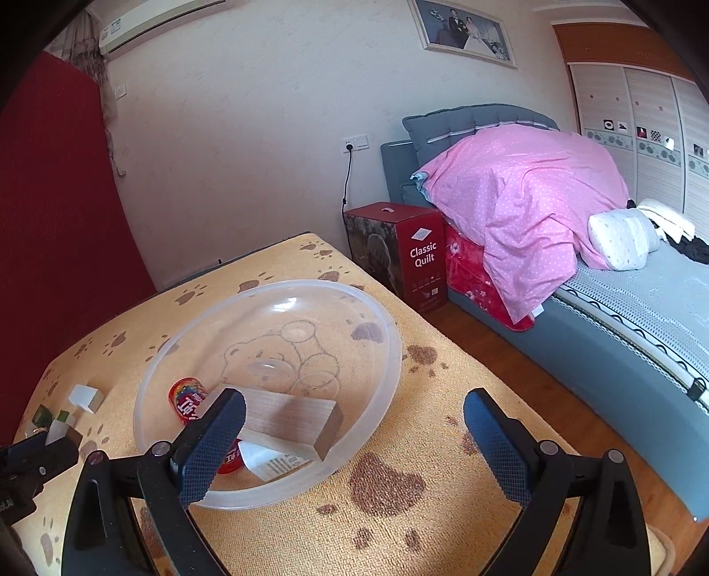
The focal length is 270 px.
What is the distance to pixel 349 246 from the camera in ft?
5.453

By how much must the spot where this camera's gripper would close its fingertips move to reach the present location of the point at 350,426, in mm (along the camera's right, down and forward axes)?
(-5, 38, 39)

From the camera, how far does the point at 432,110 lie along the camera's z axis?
1455 millimetres

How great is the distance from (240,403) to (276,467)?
6.0cm

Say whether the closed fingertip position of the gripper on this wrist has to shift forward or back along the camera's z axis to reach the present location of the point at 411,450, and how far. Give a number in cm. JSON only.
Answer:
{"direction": "forward", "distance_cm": 1.9}

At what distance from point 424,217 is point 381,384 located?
3.862ft

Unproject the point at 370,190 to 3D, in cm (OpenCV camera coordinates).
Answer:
(8.7, -75.6, 157.1)

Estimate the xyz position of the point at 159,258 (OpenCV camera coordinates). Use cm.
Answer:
(-115.9, -31.7, 128.5)

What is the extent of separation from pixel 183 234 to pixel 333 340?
1.500 meters

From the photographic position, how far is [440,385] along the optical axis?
7.26 inches

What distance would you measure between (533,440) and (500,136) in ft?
5.053

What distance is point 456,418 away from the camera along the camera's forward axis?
0.160 m

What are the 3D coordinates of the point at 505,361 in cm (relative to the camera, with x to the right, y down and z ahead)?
(63.3, 20.6, 102.6)

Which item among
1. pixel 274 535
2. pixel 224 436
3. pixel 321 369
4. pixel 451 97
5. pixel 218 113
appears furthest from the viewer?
pixel 451 97

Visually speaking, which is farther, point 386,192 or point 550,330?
point 386,192

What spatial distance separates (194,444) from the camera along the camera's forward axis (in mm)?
69

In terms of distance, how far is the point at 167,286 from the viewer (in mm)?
1371

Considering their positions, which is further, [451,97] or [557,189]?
[451,97]

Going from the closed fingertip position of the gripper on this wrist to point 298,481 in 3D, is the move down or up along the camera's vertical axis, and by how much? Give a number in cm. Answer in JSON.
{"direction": "down", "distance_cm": 4.4}

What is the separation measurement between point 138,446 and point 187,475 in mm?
134

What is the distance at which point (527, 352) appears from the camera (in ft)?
3.255

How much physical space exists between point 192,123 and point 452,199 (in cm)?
145.4

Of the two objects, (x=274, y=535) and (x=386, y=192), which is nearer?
(x=274, y=535)

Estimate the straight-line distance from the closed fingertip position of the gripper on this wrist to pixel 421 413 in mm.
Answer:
65

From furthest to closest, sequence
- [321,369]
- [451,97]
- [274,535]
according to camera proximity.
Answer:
[451,97] > [321,369] > [274,535]

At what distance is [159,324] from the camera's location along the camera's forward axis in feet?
1.106

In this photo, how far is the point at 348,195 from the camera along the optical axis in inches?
60.71
